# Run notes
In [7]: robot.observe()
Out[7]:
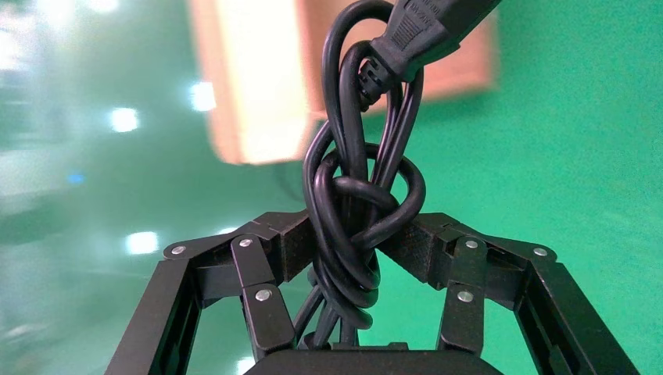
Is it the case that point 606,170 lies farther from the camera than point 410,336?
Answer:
nope
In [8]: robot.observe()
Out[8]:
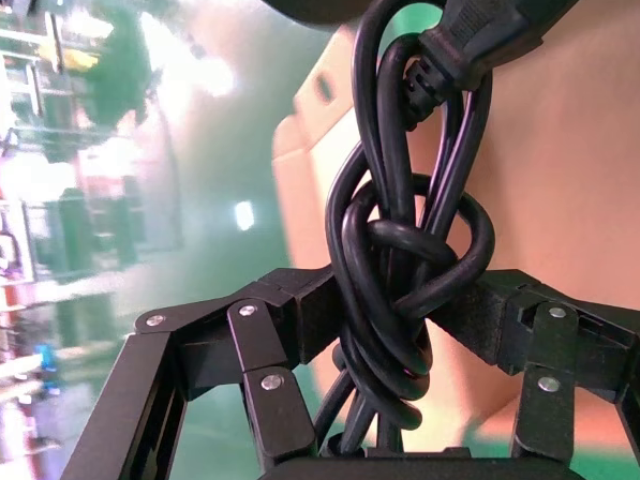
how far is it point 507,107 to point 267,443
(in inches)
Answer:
About 10.6 inches apart.
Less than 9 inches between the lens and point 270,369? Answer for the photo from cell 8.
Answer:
yep
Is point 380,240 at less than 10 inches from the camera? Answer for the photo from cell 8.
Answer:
yep
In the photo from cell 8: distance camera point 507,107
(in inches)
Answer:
Somewhere near 11.2 inches.
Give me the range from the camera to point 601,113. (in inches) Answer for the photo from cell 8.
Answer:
9.6 inches or so.
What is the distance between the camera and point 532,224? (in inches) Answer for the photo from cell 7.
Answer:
Point 532,224 sits about 13.4 inches away.
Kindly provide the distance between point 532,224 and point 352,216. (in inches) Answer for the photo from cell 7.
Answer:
approx 10.9 inches
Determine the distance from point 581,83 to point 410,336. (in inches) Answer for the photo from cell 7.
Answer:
I get 13.0 inches.
